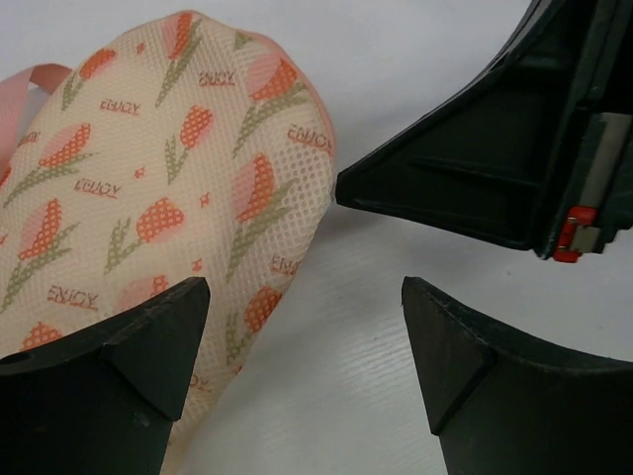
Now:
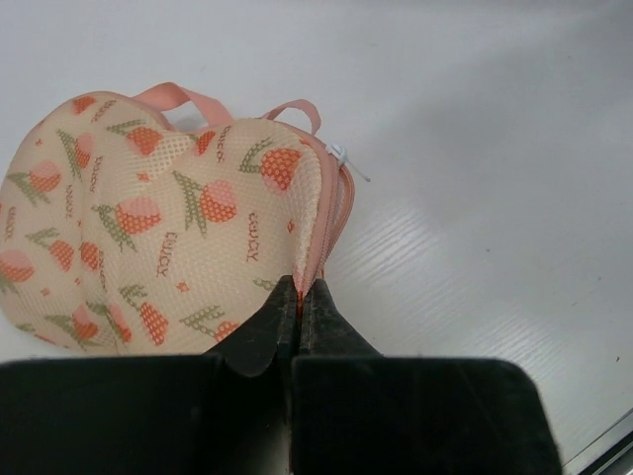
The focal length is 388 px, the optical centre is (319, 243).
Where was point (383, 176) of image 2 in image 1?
hidden
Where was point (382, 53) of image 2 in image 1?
[455, 24]
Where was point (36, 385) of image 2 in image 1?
on the gripper
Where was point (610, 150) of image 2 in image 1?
out of view
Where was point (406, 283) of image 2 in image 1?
hidden
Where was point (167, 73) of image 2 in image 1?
out of view
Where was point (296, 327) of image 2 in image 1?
on the gripper
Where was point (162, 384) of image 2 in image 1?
on the gripper
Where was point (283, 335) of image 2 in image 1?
on the gripper
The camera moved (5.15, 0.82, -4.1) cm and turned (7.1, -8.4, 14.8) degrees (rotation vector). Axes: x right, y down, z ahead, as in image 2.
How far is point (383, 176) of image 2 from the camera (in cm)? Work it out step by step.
Same point in image 1: hidden, so can't triangulate
Depth by eye: about 31.2 cm
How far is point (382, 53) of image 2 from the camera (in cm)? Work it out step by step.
Same point in image 1: (455, 24)
Lens distortion: small
Without the rotation = (455, 24) rotated by (-7.1, 8.4, -14.8) degrees = (455, 40)
Disparity in x = 455 - 382 = 73 px
Pixels from centre = 455 - 319 = 136 px
Depth = (focal length * move right - pixels from centre * move ahead) / disparity = (388 * 5.15 - 136 * (-4.1)) / 73 = (1998.2 - (-557.6)) / 73 = 2555.8 / 73 = 35.0 cm
